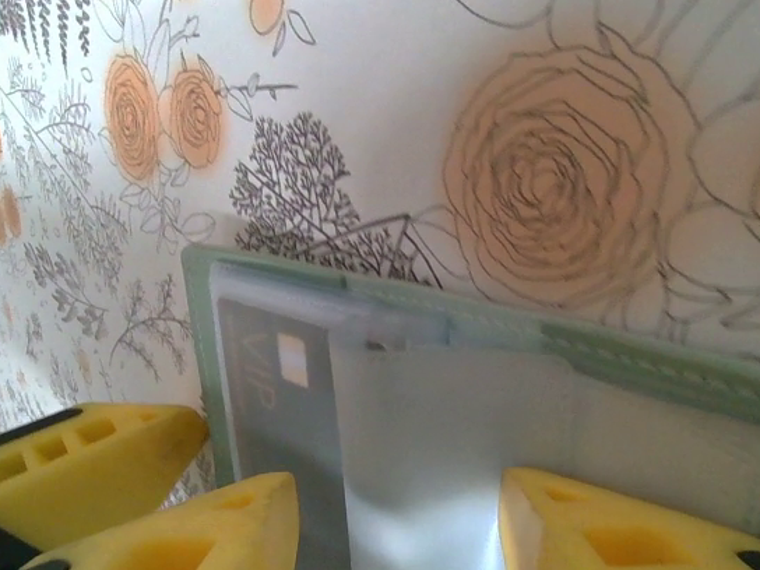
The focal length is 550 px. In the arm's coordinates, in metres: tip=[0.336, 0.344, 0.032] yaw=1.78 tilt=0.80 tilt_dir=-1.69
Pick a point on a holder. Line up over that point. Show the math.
Holder: pixel (641, 358)
Going straight down, the gripper lands at: (440, 470)
Offset right in the image ≈ 0.032 m
Offset up in the image ≈ 0.028 m
Image right, in the arm's axes = (cos(yaw), sin(yaw)) = (cos(1.78), sin(1.78)) = (-0.208, 0.978)
Image up, in the arm's axes = (-sin(yaw), cos(yaw)) = (-0.978, -0.208)
Move = offset right × image right + offset up × image up = 0.032 × (-0.208, 0.978) + 0.028 × (-0.978, -0.208) = (-0.034, 0.025) m
Goal = tip + move = (0.336, 0.344) + (-0.034, 0.025) = (0.302, 0.369) m
Distance to move = √((-0.034)² + 0.025²) = 0.042 m
Lined up before moving (within 0.02 m)? 0.042 ≥ 0.02, so no
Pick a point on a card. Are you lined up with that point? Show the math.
Card: pixel (271, 372)
Going straight down, the gripper lands at: (440, 470)
Offset right in the image ≈ -0.047 m
Offset up in the image ≈ 0.008 m
Image right, in the arm's axes = (cos(yaw), sin(yaw)) = (cos(1.78), sin(1.78)) = (-0.208, 0.978)
Image up, in the arm's axes = (-sin(yaw), cos(yaw)) = (-0.978, -0.208)
Move = offset right × image right + offset up × image up = -0.047 × (-0.208, 0.978) + 0.008 × (-0.978, -0.208) = (0.002, -0.048) m
Goal = tip + move = (0.336, 0.344) + (0.002, -0.048) = (0.338, 0.296) m
Distance to move = √(0.002² + (-0.048)²) = 0.048 m
Lined up (within 0.02 m)? 0.048 ≥ 0.02, so no
